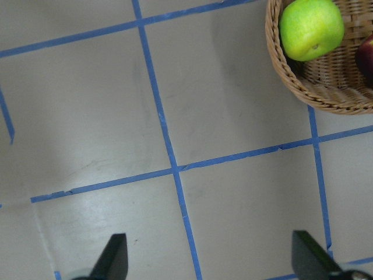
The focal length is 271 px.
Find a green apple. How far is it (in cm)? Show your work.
Pixel: (310, 28)
Edge pixels: (279, 31), (344, 31)
Apparent size = 344 − 279 = 65 px
Physical size ≈ 8.2 cm
Distance = focal length × physical size / apparent size = 271 × 8.2 / 65 = 34.2 cm
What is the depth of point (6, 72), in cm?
41.6
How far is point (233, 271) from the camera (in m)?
0.48
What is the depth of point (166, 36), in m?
0.41
